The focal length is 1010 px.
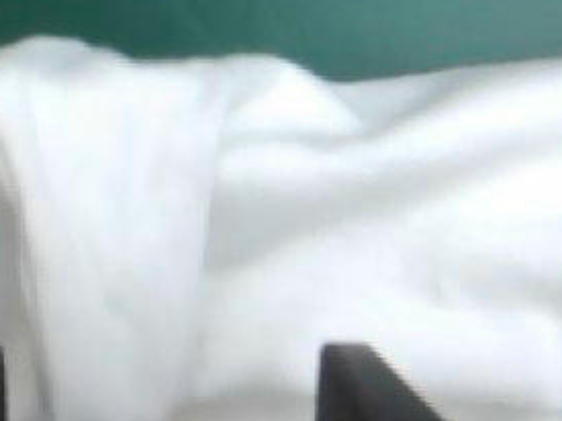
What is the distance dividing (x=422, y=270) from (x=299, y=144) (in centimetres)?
3.1

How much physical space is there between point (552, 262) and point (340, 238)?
3.6 cm

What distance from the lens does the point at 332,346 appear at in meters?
0.118

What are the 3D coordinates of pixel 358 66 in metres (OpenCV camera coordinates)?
(0.014, -0.026, 0.182)

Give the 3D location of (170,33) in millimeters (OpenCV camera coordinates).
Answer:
(-20, -32, 182)

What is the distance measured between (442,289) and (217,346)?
4.2 cm

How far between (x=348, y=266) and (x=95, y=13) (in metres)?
0.065

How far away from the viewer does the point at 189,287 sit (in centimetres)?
18.4

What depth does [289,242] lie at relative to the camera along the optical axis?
18.5cm

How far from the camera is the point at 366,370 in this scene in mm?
110

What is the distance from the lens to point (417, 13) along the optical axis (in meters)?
0.178

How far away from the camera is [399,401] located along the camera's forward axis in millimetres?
103

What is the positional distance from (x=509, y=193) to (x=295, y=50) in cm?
4.4

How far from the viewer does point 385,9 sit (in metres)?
0.178

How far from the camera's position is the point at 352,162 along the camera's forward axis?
7.18 inches

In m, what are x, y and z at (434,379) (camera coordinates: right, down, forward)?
(0.027, 0.030, 0.188)

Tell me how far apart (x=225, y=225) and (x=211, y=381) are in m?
0.030

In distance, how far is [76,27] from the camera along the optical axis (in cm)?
18.3
